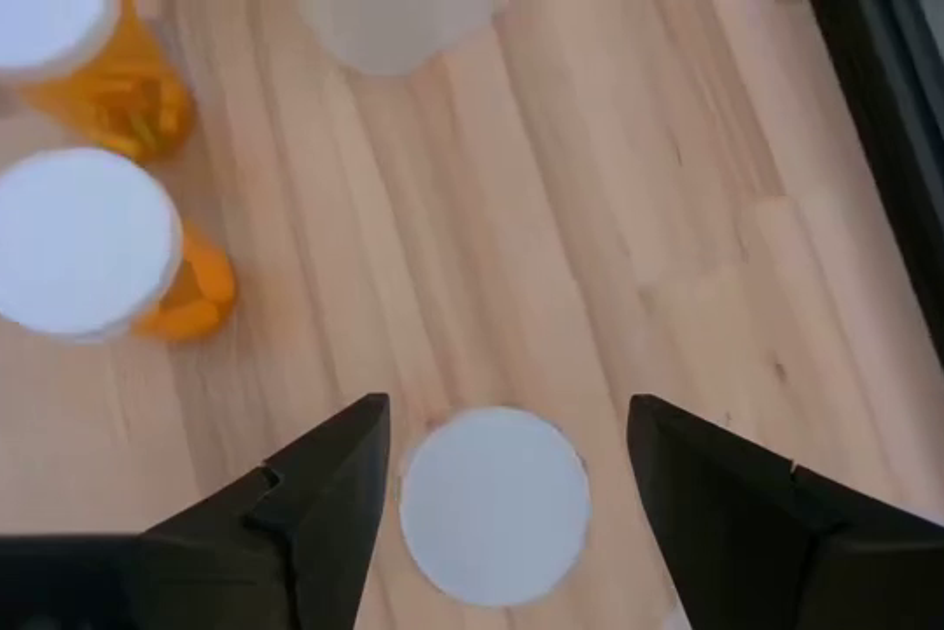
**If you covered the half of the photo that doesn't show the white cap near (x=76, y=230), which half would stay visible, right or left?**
left

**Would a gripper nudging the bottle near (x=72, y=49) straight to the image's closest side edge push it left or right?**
left

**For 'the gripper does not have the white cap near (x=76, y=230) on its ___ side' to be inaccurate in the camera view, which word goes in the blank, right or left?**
left

